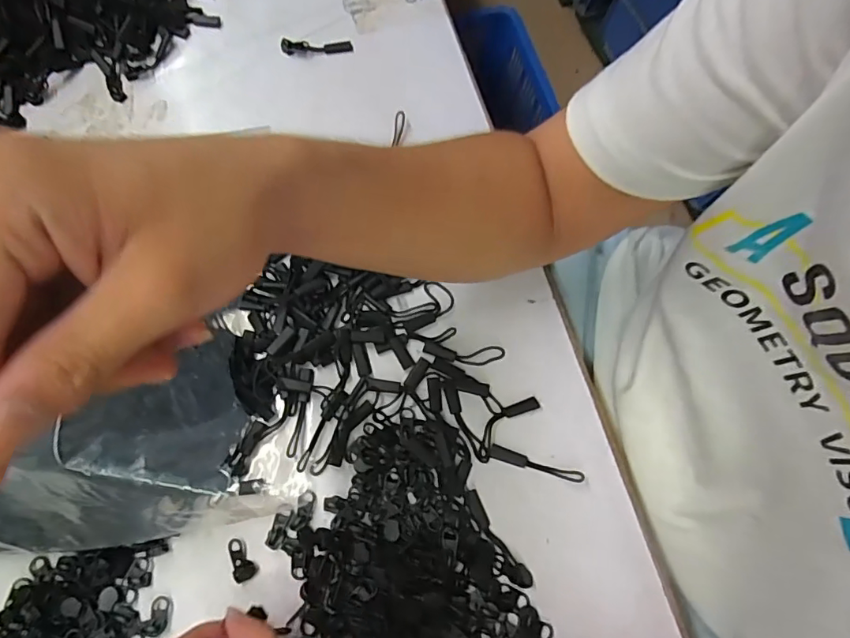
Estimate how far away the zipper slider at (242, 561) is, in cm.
31.6
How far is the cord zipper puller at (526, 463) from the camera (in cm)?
32.9
